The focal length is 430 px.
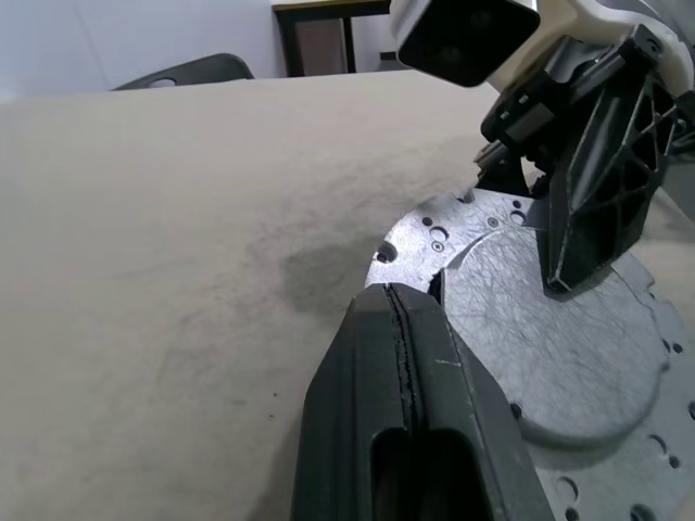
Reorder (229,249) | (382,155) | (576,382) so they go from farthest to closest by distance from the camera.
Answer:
(382,155)
(229,249)
(576,382)

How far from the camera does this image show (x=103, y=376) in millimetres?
173

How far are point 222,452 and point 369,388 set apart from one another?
0.101m

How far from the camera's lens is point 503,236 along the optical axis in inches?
4.74

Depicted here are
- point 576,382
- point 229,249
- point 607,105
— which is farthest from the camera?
point 229,249

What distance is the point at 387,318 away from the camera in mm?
76

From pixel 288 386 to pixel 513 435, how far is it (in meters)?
0.111

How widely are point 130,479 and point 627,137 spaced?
7.03 inches

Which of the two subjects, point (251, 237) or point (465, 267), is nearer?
point (465, 267)

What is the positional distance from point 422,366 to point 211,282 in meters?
0.172

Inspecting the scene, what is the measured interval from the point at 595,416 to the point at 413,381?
0.056 meters

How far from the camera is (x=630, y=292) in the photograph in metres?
0.115

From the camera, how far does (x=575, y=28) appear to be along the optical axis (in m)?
0.144

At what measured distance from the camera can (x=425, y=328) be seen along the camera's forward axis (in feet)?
0.238

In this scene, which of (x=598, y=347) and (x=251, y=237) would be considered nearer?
(x=598, y=347)

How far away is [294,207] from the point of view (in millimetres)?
272

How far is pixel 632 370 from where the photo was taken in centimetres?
10.0

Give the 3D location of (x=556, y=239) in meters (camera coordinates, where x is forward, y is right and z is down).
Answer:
(0.113, 0.056, -0.006)

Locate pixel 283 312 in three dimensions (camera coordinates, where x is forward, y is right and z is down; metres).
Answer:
(0.193, -0.029, 0.023)

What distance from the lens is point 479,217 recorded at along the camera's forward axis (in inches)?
4.99

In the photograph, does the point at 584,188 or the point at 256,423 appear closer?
the point at 584,188

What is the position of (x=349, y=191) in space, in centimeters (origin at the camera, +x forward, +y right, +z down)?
(28.2, 0.1, -4.5)

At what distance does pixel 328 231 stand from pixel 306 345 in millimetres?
87
